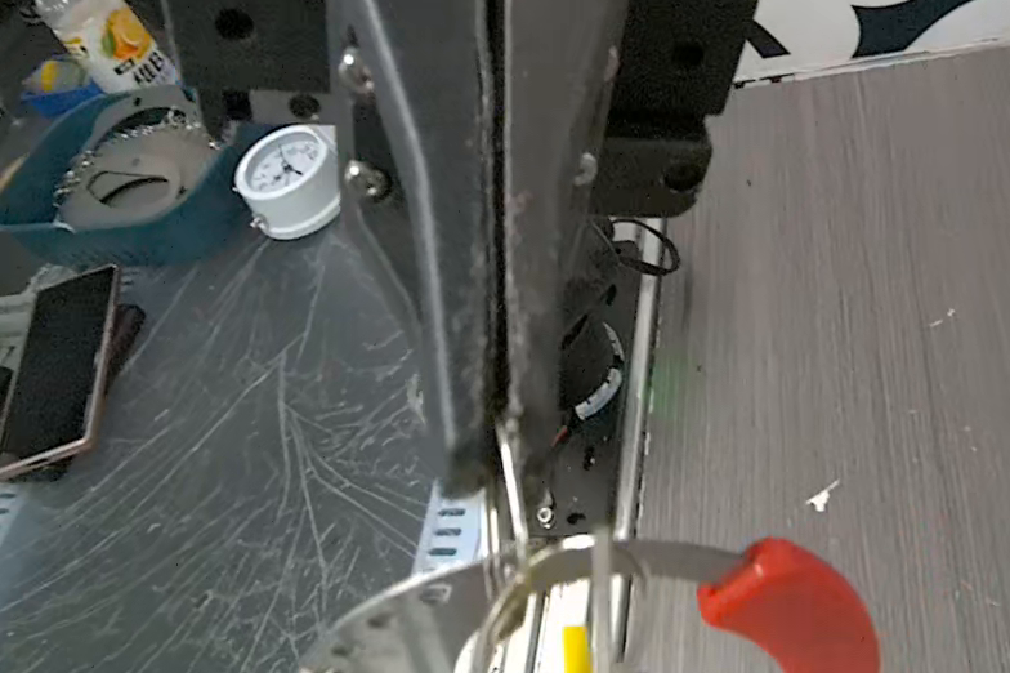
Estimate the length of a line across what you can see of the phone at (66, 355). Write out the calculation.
Actual span: about 15.9 cm
Opposite edges: (37, 470), (88, 272)
Apparent span = sqrt((88 - 37)^2 + (470 - 272)^2) = 204 px
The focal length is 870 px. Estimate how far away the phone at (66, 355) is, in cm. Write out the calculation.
Distance = focal length * actual span / apparent span = 870 * 15.9 / 204 = 67.8 cm
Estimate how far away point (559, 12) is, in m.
0.117
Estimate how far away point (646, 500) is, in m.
0.487
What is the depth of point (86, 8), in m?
0.791
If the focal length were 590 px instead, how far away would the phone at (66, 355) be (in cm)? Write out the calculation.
Distance = focal length * actual span / apparent span = 590 * 15.9 / 204 = 46.0 cm
